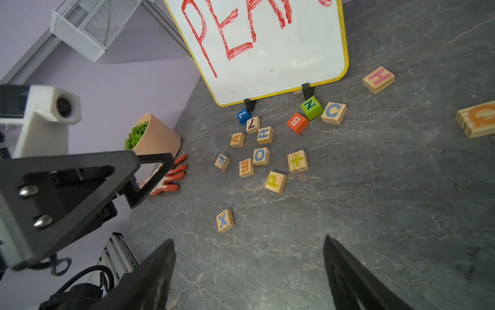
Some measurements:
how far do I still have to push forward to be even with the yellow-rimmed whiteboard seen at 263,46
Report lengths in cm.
Something like 32.7 cm.

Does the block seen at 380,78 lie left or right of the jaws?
I'd say right.

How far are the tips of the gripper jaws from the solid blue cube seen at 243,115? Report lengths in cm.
35.5 cm away.

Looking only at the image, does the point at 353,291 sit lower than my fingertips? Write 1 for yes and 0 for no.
1.

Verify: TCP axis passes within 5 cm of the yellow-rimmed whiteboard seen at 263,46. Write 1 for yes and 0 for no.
0

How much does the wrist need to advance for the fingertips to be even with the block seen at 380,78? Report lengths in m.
Approx. 0.221 m.

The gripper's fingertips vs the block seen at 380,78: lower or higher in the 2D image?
The gripper's fingertips are lower in the 2D image.

